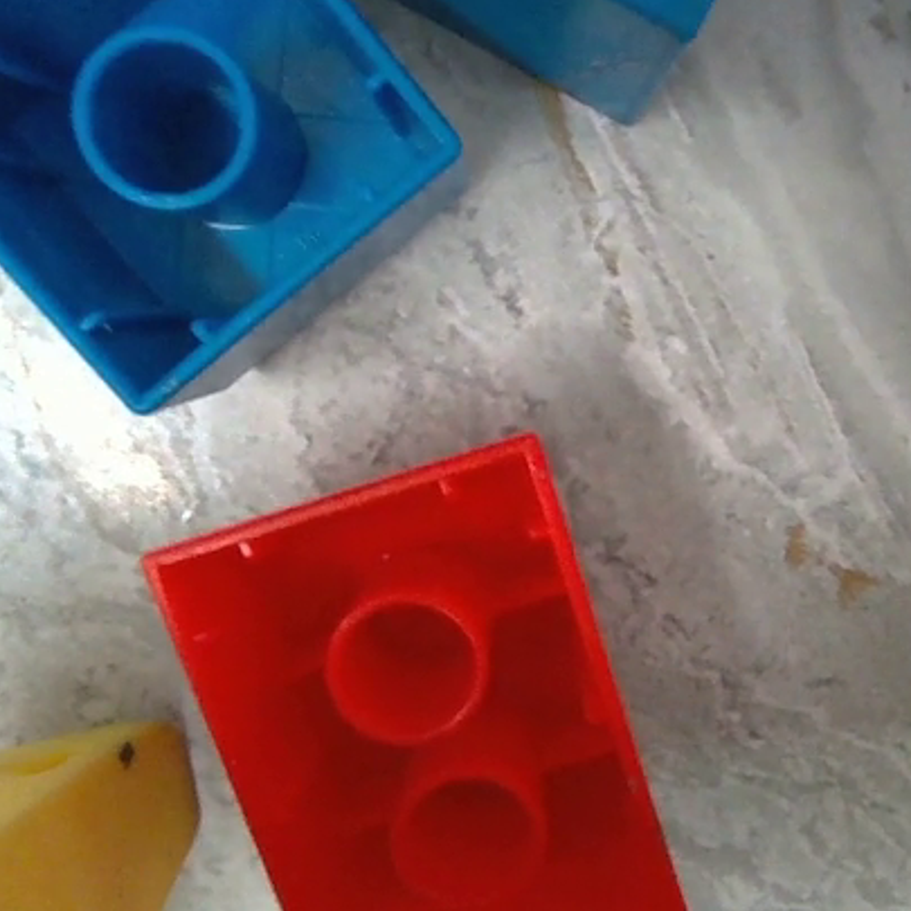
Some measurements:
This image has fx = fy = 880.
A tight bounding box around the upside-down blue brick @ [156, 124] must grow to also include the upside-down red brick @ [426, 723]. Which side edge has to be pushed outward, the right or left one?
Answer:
right
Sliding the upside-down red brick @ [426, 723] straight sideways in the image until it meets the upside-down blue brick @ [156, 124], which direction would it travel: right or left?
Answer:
left
